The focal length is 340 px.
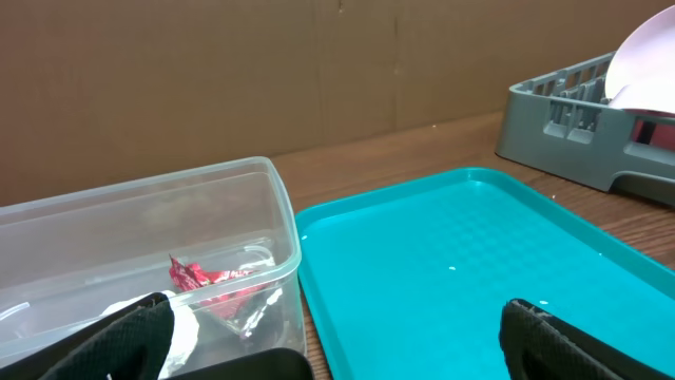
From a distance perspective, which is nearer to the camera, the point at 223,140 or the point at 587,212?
the point at 587,212

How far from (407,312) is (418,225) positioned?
12.8 cm

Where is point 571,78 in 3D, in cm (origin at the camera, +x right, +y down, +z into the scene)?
(41.1, -19.9, 59.6)

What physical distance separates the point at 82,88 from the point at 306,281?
16.92 inches

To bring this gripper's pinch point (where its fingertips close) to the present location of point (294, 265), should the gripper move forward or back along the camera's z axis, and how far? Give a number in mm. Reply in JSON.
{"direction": "forward", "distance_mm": 117}

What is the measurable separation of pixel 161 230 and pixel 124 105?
0.259 m

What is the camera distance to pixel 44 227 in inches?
12.65

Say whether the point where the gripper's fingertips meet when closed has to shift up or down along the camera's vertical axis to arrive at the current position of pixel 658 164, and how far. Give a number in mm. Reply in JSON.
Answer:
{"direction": "up", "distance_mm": 65}

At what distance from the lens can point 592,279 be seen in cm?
31.1

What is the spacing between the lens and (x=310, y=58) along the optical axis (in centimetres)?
55.6

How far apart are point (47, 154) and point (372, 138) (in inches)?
20.54

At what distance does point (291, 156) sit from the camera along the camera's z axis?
1.999 feet

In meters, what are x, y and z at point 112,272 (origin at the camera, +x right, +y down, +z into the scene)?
(-0.241, 0.087, 0.364)

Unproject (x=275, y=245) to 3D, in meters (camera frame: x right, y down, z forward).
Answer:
(-0.069, 0.060, 0.383)

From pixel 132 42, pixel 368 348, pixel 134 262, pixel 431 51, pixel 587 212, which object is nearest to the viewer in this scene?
pixel 368 348

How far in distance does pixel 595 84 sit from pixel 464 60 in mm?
222

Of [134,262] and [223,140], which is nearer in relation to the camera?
[134,262]

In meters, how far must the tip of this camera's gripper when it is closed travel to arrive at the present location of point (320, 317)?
0.217

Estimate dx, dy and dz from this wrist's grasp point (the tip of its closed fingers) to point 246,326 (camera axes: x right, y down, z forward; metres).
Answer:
(-0.070, 0.071, 0.169)

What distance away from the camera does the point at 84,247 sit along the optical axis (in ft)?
1.129

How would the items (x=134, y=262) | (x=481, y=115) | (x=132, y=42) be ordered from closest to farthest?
(x=134, y=262), (x=132, y=42), (x=481, y=115)

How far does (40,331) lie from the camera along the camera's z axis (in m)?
0.312

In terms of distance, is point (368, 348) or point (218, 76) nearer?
point (368, 348)

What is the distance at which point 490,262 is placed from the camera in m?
0.342

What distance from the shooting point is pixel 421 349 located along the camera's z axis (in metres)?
0.268

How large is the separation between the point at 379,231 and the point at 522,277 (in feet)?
0.501

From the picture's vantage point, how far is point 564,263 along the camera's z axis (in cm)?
33.1
